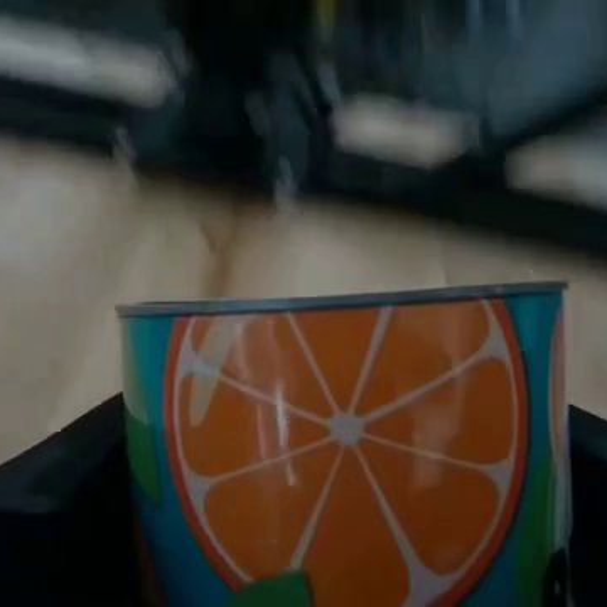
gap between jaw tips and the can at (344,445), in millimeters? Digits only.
53
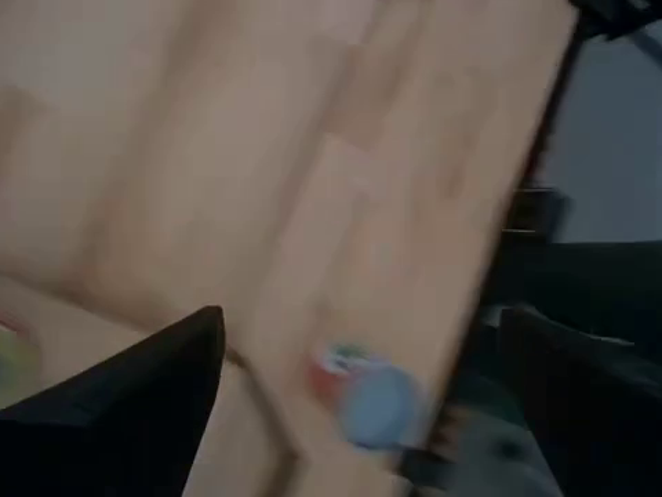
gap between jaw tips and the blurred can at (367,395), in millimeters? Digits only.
228
